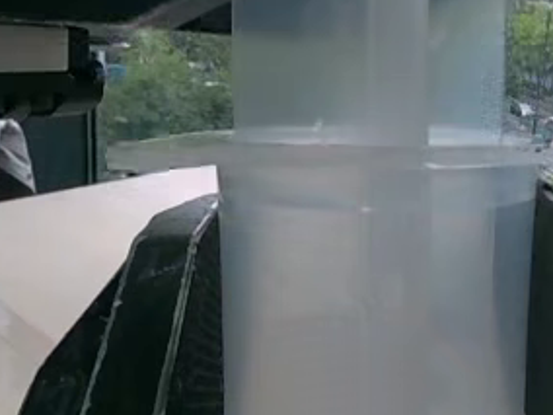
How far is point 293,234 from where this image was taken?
80 mm

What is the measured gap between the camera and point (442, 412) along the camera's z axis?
7.9 cm

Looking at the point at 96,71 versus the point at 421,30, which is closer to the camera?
the point at 421,30

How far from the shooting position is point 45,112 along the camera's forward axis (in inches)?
5.04

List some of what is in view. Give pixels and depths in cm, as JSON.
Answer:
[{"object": "syringe", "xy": [372, 343], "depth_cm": 7.8}]

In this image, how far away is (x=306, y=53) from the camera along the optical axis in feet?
0.261

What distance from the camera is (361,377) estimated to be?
79mm

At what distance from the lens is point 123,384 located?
65 millimetres

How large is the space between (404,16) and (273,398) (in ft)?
0.142

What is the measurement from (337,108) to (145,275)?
0.086 feet

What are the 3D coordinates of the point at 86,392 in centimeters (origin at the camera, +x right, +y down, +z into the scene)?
(-1.6, 1.5, 6.4)

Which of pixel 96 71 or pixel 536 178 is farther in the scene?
pixel 96 71

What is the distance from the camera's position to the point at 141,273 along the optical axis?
0.255ft

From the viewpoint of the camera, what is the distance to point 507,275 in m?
0.081

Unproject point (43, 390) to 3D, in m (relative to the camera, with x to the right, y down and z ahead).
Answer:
(-0.019, 0.015, 0.065)

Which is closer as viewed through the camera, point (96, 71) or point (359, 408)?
point (359, 408)
